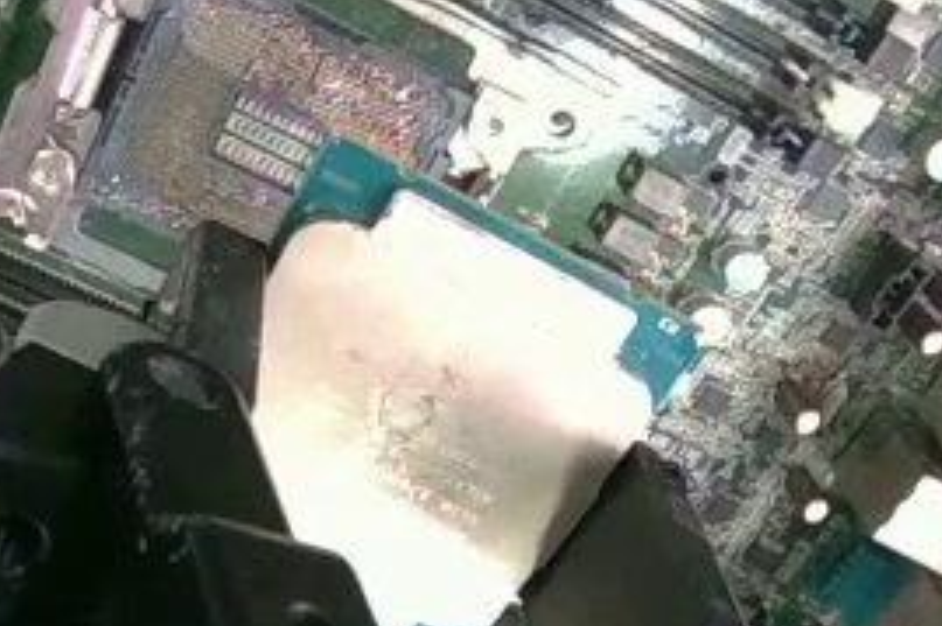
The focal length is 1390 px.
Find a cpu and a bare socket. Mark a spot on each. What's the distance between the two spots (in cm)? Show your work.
Cpu: pixel (446, 396), depth: about 14.4 cm
Bare socket: pixel (271, 113), depth: about 25.9 cm
Gap across the image: about 6.4 cm
Depth gap = 25.9 - 14.4 = 11.5 cm
Straight-line distance = sqrt(gap across the image^2 + depth gap^2) = sqrt(6.4^2 + 11.5^2) = 13.2 cm
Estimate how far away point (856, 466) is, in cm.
29.0
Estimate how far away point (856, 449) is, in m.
0.29
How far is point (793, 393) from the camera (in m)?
0.28
